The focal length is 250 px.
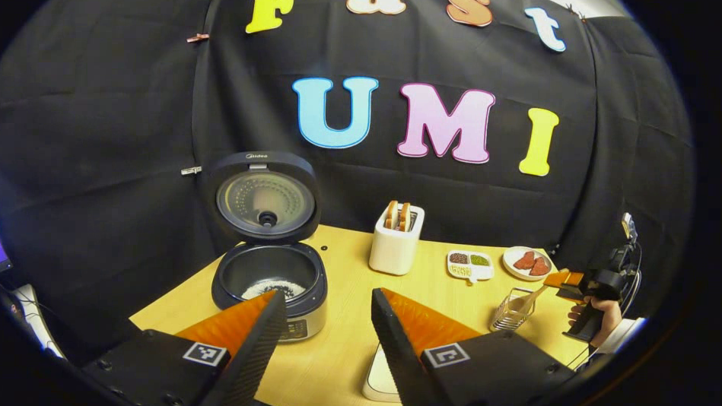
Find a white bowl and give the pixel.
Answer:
(380, 376)

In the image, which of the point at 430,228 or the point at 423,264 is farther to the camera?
the point at 430,228

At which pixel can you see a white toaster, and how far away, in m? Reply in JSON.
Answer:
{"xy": [396, 248], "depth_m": 0.661}

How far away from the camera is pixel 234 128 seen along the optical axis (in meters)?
0.934

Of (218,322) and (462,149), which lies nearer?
(218,322)

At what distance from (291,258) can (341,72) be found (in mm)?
748

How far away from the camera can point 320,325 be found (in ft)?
1.392

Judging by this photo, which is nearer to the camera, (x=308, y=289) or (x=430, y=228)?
(x=308, y=289)

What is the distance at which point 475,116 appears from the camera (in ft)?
2.534

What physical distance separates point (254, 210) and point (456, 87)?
2.618 ft

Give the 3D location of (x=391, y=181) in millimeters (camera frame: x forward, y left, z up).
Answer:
(930, -116, 92)

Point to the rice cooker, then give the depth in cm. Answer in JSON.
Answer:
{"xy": [268, 283], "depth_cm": 51.3}

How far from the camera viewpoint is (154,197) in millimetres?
733

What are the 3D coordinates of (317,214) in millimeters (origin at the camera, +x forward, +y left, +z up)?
(496, 88, -26)

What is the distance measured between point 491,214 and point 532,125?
1.440 feet

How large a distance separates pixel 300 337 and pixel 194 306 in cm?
30.0

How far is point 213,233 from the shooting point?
3.373 ft

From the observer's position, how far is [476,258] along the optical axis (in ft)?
2.470

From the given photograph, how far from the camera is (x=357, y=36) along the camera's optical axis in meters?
0.729

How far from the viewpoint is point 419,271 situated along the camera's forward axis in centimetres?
71.8
